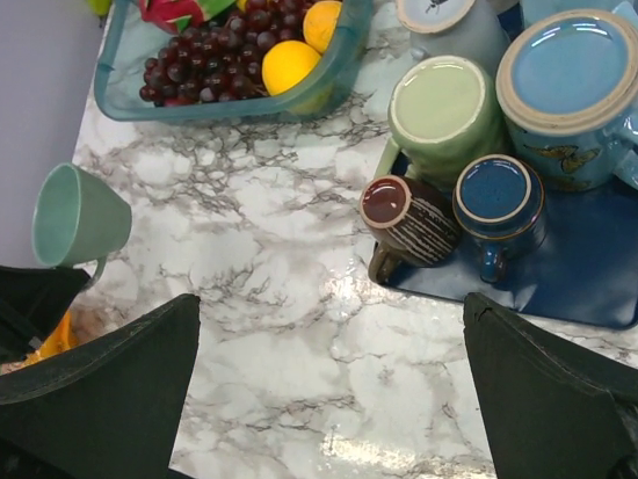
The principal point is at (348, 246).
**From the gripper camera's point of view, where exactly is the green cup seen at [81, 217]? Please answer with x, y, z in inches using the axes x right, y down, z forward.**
(-8.8, -0.9, 14.9)

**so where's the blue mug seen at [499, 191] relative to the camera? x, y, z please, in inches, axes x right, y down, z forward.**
(4.0, -1.5, 12.2)

